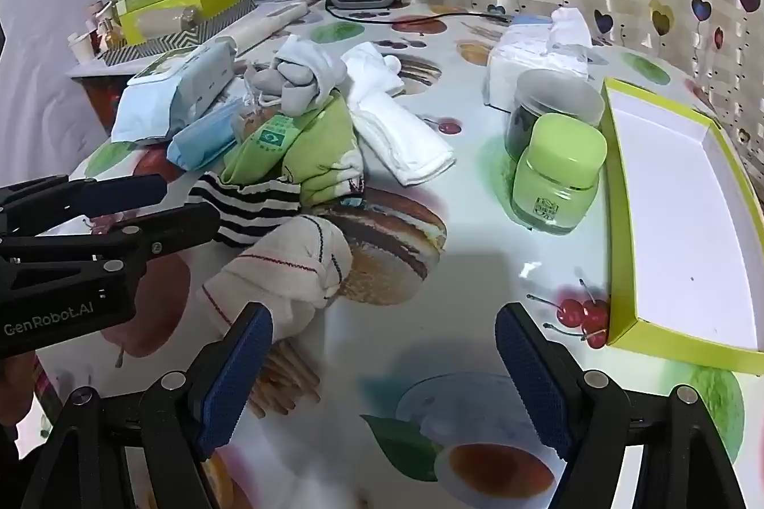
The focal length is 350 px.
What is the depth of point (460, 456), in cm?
13.1
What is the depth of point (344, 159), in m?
0.22
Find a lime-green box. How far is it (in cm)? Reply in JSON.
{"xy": [673, 301], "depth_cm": 16.5}
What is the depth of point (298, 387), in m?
0.16
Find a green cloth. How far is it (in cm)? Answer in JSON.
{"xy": [324, 159], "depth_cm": 22.4}
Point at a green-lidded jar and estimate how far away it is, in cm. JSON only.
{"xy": [555, 185], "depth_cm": 18.3}
